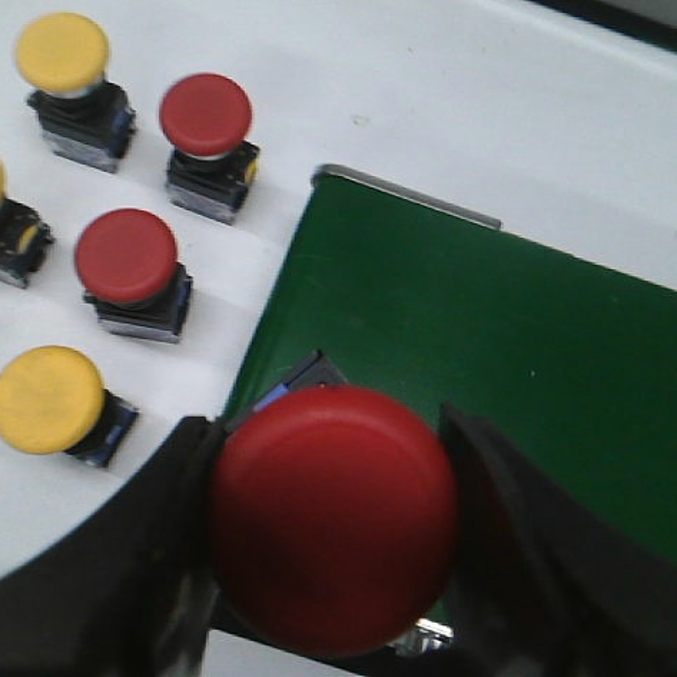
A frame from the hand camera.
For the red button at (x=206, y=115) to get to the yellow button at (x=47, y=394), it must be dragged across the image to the left.
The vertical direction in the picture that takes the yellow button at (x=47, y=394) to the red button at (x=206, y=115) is up.
